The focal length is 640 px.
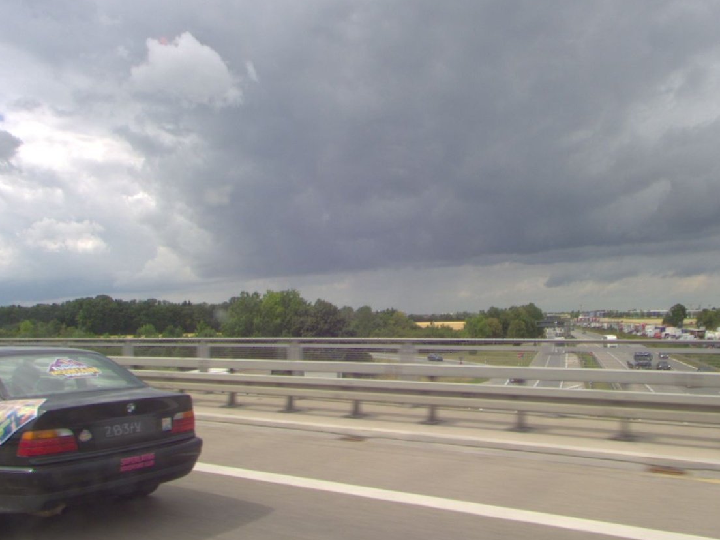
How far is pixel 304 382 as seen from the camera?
33.1 ft

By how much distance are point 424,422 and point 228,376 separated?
3.74 meters

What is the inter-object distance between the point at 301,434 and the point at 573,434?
12.3ft

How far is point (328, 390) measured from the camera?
986 centimetres

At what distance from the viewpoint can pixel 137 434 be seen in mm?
4038

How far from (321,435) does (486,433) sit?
7.54 feet

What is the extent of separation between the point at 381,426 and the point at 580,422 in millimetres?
2808

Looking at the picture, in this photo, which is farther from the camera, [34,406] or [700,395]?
[700,395]

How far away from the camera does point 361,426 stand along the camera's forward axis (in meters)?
9.12

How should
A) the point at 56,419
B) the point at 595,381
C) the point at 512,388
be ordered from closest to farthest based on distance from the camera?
the point at 56,419
the point at 595,381
the point at 512,388

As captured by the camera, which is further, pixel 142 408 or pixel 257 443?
pixel 257 443

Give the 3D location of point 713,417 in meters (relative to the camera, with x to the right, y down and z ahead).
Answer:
(3.93, 1.57, 6.94)

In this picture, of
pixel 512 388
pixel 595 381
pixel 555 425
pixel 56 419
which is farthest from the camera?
pixel 512 388

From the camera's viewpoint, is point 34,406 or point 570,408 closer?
point 34,406

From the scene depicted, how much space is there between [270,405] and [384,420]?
2.61 metres

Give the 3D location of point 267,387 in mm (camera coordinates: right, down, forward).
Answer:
(-1539, 1881, 10526)

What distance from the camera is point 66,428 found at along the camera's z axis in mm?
3966

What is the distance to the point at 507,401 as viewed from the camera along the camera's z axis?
27.0 feet

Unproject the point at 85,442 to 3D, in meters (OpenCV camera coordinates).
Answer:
(-1.65, 1.00, 3.80)

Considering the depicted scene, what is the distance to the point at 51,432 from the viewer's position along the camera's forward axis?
396 cm

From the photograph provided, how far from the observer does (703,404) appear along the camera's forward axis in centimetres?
698

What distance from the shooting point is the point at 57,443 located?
12.9ft

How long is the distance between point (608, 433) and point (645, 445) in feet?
2.47
